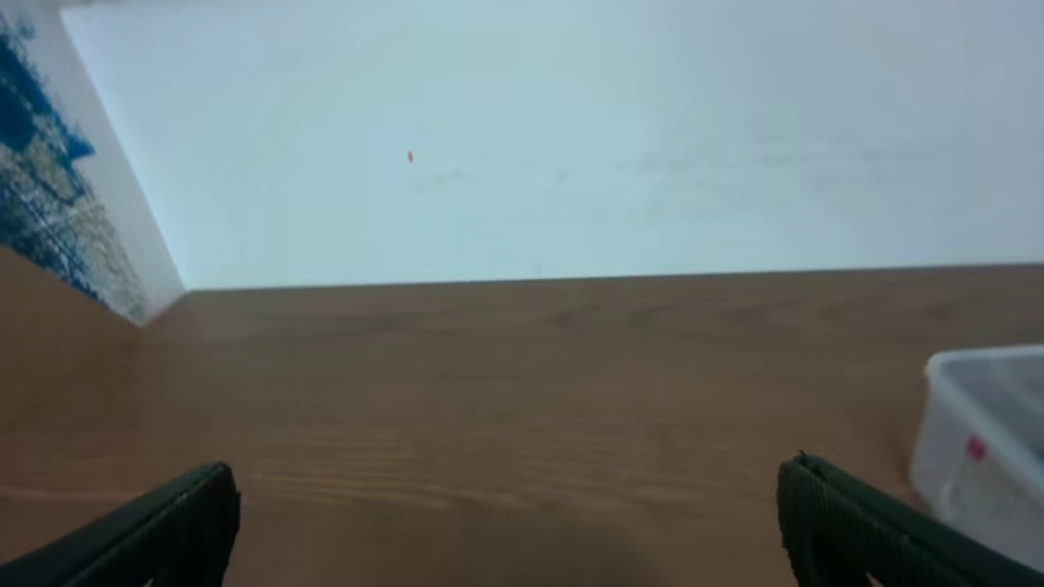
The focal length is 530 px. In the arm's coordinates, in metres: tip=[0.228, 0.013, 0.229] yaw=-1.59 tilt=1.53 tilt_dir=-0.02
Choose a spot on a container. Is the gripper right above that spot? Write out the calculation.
Container: at (976, 470)
Spot straight below the gripper: below the image
Gap right in the image ≈ 0.240 m
Gap up in the image ≈ 0.143 m
Image right, in the arm's axes = (cos(yaw), sin(yaw)) = (cos(-1.59), sin(-1.59)) = (-0.019, -1.000)
Image up, in the arm's axes = (-sin(yaw), cos(yaw)) = (1.000, -0.019)
Move = gap right · image right + gap up · image up = 0.240 · (-0.019, -1.000) + 0.143 · (1.000, -0.019) = (0.138, -0.243) m
Goal = tip + move = (0.228, 0.013) + (0.138, -0.243) = (0.366, -0.230) m
Length of the move = √(0.138² + (-0.243)²) = 0.279 m
Lined up (within 0.02 m)? 0.279 ≥ 0.02, so no
